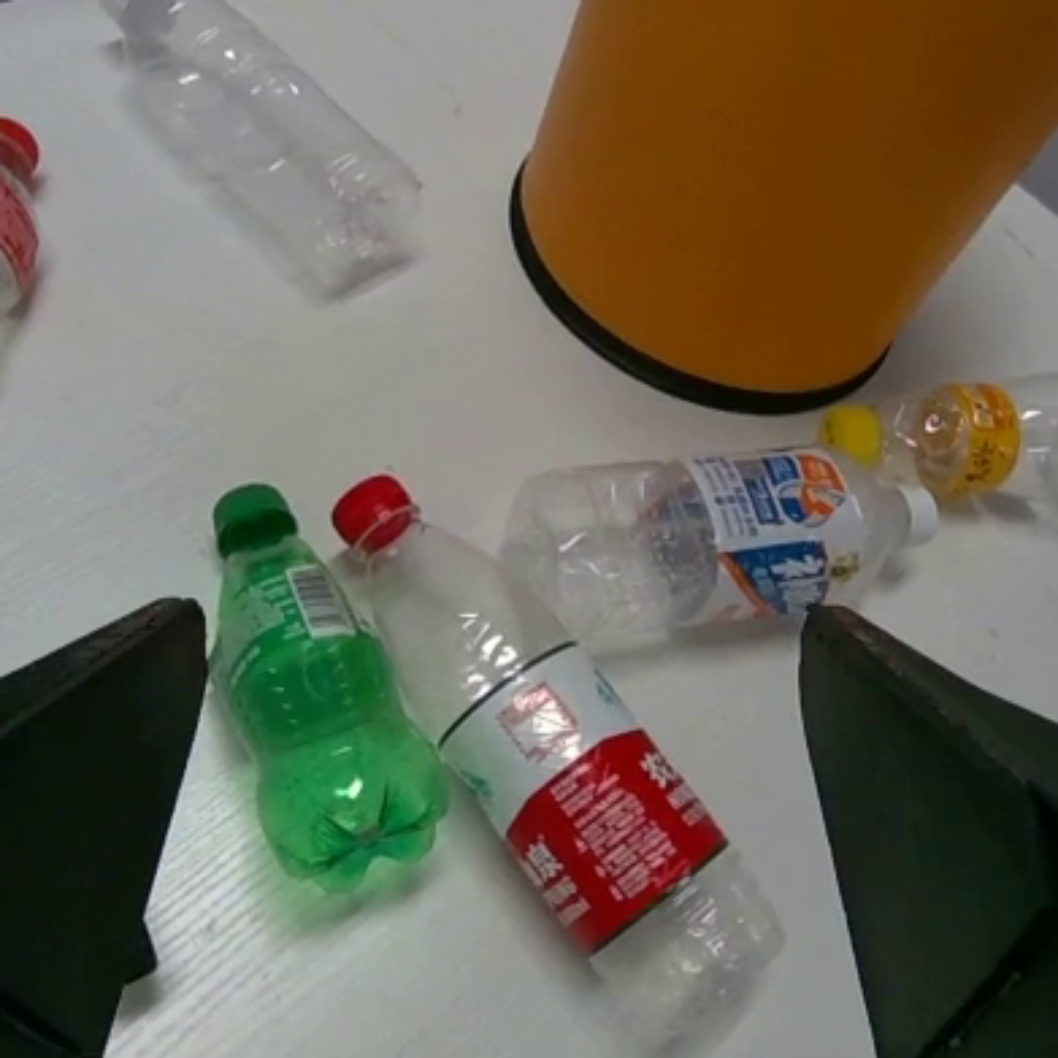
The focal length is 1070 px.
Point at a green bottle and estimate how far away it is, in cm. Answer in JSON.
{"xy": [317, 729], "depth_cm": 34.5}
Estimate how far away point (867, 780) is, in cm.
11.7
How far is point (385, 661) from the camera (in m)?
0.379
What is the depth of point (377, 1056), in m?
0.350
